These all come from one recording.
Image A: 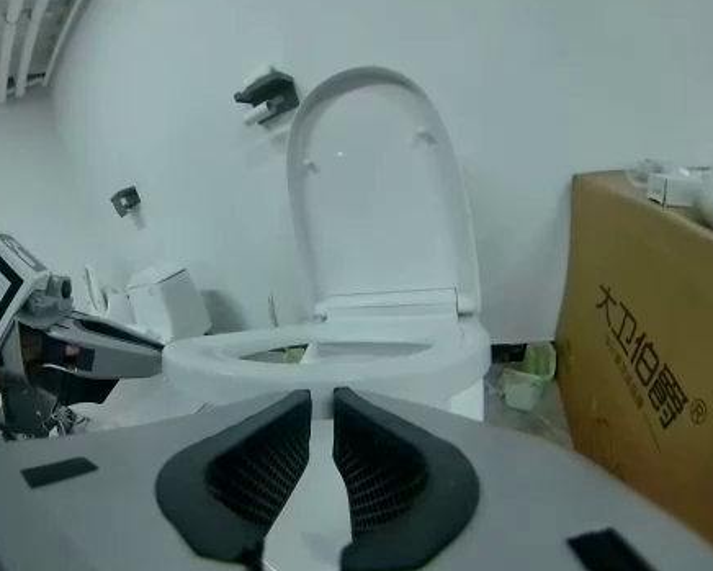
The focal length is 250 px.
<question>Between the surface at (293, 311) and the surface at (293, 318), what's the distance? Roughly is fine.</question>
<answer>40 mm</answer>
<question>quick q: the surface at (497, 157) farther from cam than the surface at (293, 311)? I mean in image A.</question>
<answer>nope</answer>
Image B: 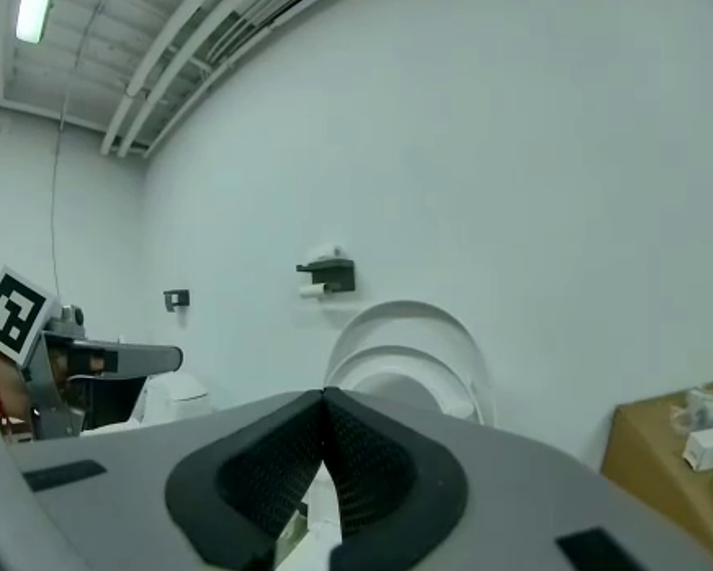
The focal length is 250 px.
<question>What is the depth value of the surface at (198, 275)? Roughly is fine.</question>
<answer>1240 mm</answer>
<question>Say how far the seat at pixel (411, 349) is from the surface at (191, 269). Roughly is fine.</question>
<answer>1353 mm</answer>
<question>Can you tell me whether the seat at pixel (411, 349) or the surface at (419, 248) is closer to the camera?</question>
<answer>the seat at pixel (411, 349)</answer>
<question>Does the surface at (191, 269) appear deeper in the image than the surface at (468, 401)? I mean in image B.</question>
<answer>yep</answer>
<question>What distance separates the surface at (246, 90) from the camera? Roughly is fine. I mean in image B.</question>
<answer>1094 mm</answer>
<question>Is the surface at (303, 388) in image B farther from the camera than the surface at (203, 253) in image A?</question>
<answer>nope</answer>
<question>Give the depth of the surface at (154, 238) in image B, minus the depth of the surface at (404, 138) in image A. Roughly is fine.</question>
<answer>1165 mm</answer>
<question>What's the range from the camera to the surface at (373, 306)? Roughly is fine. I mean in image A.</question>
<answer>565 mm</answer>
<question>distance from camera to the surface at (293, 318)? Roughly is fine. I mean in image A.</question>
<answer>1088 mm</answer>
